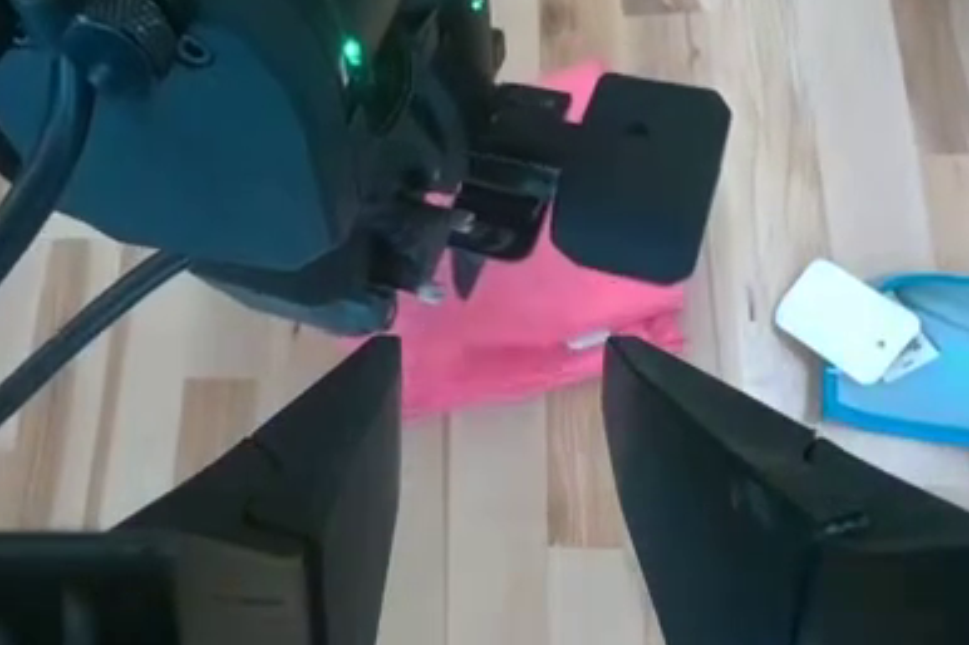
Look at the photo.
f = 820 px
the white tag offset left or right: Right 7 inches.
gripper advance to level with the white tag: 8 inches.
